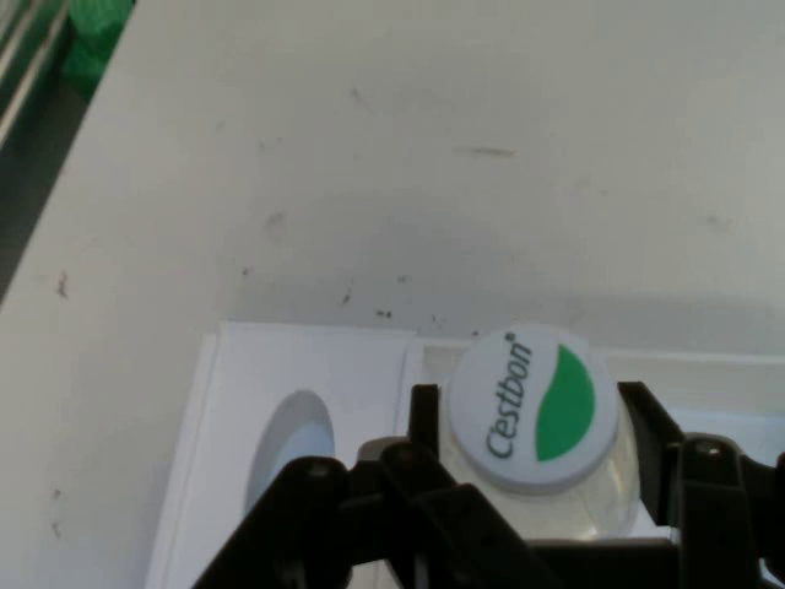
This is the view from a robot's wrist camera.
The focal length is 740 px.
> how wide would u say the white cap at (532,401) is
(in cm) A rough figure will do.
approx. 4 cm
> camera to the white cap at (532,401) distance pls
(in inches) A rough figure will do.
approx. 6 in
